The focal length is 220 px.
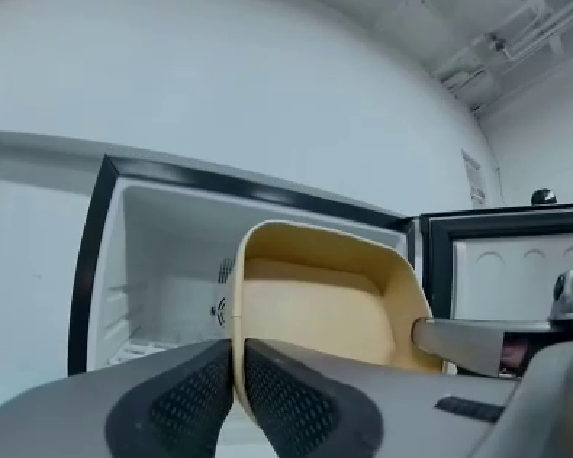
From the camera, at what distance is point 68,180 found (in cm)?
57.9

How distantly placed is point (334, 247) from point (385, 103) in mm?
1426

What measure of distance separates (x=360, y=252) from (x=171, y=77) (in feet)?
3.077

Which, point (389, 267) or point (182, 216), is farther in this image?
point (182, 216)

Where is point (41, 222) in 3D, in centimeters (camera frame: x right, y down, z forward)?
(-90.3, -2.4, 51.3)

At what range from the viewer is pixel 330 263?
17.8cm

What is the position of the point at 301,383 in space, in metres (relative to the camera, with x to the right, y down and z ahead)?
(0.007, 0.054, 0.068)

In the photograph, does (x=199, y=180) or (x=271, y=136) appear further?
(x=271, y=136)

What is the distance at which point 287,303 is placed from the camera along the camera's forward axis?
151mm

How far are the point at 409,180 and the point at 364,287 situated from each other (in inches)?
47.22

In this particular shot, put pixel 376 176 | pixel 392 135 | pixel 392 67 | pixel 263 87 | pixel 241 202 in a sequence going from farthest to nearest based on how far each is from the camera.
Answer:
pixel 392 67, pixel 392 135, pixel 376 176, pixel 263 87, pixel 241 202

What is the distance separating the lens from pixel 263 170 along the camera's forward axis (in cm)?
78.2

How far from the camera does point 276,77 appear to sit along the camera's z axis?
893mm

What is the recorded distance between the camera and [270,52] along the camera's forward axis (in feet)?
2.992

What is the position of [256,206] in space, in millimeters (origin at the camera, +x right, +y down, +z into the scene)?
(-31, -23, 223)

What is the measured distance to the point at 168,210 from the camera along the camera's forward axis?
22.5cm

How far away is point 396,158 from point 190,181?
4.027 ft

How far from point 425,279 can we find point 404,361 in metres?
0.134

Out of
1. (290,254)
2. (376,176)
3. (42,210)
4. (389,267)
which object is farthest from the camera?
(376,176)

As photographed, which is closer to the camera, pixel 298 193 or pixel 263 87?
pixel 298 193

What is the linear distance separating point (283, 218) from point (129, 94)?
824mm

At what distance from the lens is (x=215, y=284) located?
1.271 ft

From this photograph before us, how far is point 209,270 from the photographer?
1.271 feet
